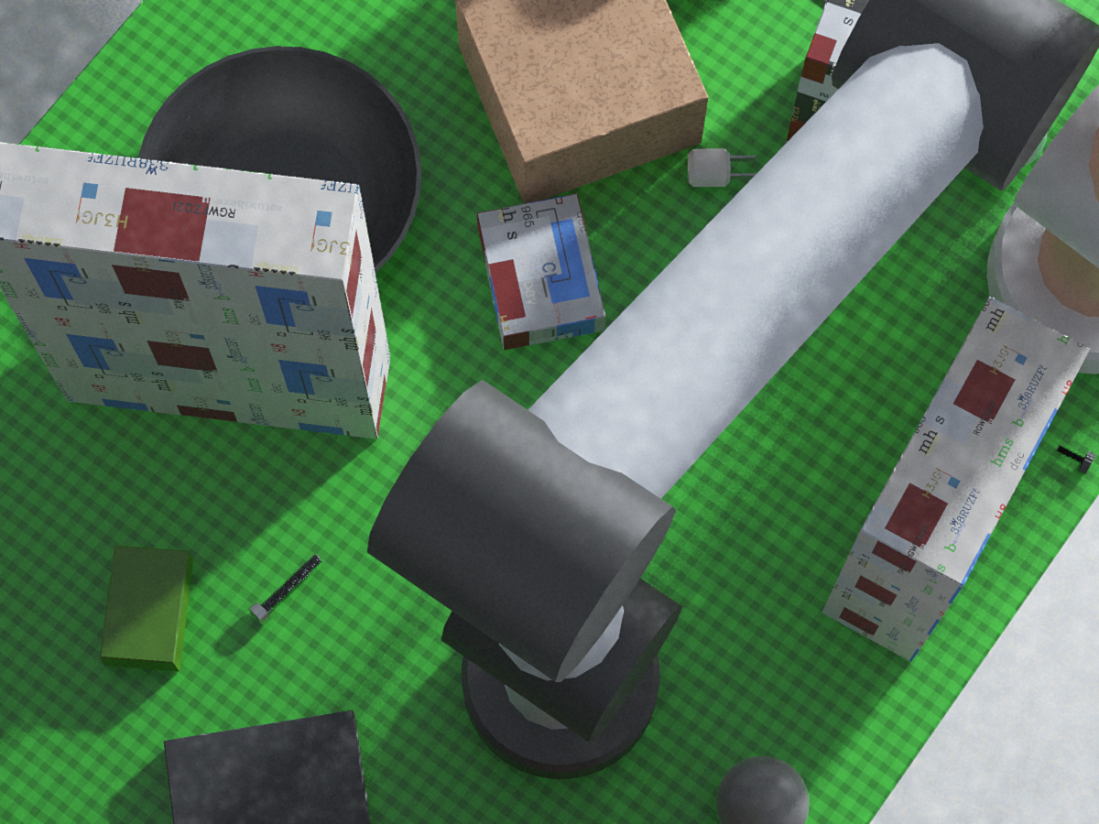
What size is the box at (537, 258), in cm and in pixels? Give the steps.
Physical span ≈ 9.2 cm
Edge pixels: (526, 203), (555, 339)
Apparent span = √((555 - 526)² + (339 - 203)²) = 139 px
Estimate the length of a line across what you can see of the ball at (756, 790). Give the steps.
Physical span ≈ 5.3 cm
Edge pixels: (718, 790), (807, 790)
Apparent span = 807 - 718 = 89 px
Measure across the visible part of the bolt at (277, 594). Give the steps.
Physical span ≈ 5.5 cm
Edge pixels: (255, 617), (317, 555)
Apparent span = √((317 - 255)² + (617 - 555)²) = 88 px
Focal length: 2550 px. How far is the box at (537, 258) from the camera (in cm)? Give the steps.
Depth = focal length · physical span / apparent span = 2550 · 9.2 / 139 = 168.8 cm
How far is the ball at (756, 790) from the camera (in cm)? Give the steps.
Depth = focal length · physical span / apparent span = 2550 · 5.3 / 89 = 151.9 cm
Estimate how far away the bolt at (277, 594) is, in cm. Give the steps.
Depth = focal length · physical span / apparent span = 2550 · 5.5 / 88 = 159.4 cm
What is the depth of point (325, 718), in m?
1.57
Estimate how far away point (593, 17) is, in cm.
165.3
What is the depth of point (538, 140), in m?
1.63
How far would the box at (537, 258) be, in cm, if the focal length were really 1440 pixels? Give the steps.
Depth = focal length · physical span / apparent span = 1440 · 9.2 / 139 = 95.3 cm
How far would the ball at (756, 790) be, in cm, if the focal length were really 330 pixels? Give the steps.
Depth = focal length · physical span / apparent span = 330 · 5.3 / 89 = 19.7 cm
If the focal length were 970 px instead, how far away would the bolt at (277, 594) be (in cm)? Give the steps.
Depth = focal length · physical span / apparent span = 970 · 5.5 / 88 = 60.6 cm
